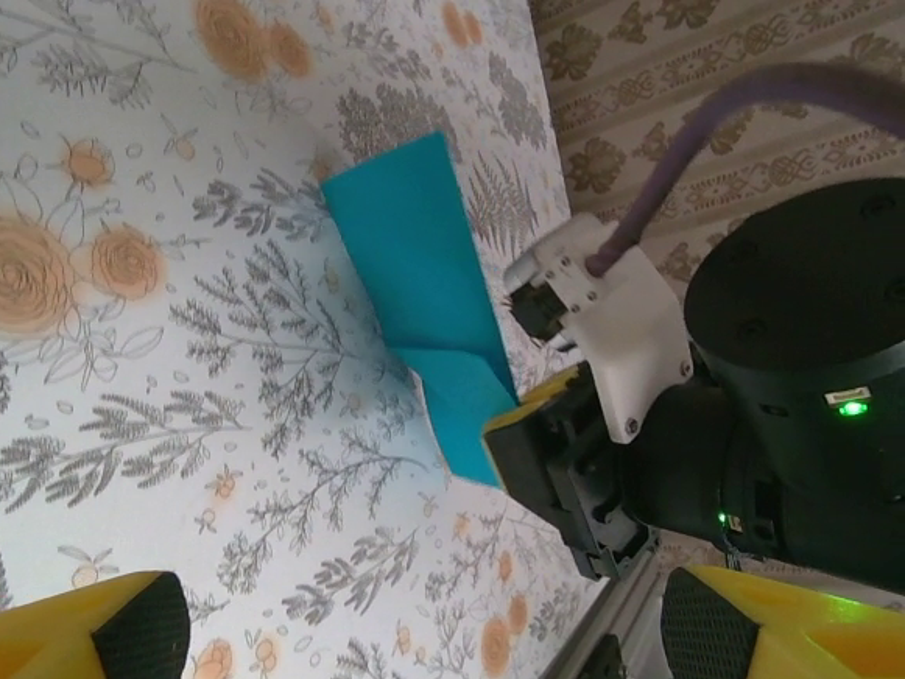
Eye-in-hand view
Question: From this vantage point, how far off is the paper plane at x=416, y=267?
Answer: 305 millimetres

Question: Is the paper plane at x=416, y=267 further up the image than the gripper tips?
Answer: yes

